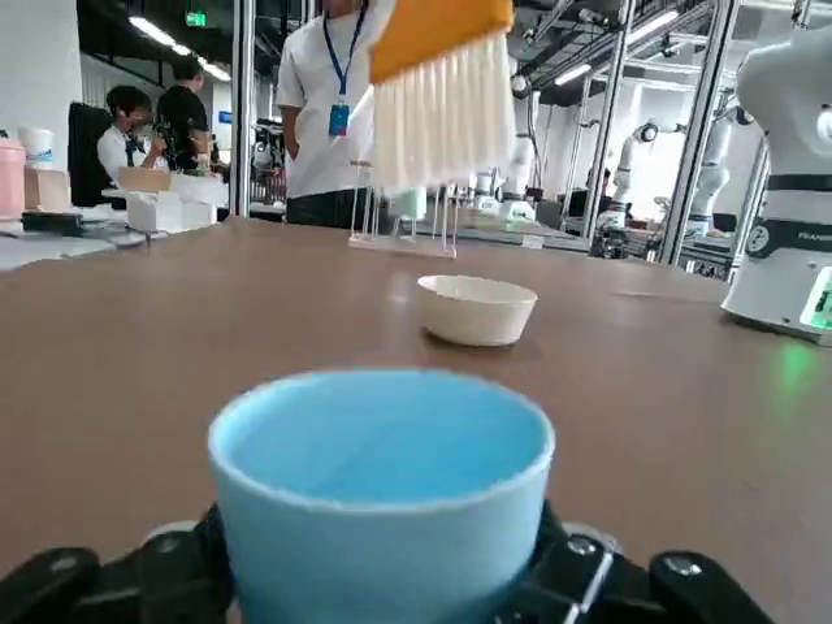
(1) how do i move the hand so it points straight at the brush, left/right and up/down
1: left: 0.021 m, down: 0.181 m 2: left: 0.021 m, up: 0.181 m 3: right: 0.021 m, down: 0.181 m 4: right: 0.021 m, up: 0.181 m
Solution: 4
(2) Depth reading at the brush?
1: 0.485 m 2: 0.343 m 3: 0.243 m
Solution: 2
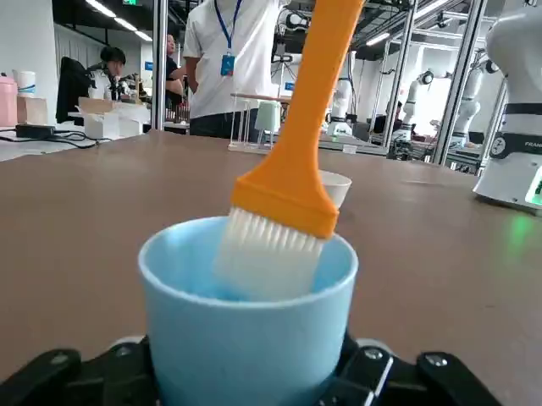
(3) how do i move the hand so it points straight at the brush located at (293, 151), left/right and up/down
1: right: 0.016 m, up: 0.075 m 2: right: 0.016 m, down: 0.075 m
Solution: 1
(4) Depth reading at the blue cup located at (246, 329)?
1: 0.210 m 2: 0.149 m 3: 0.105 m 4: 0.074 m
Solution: 4
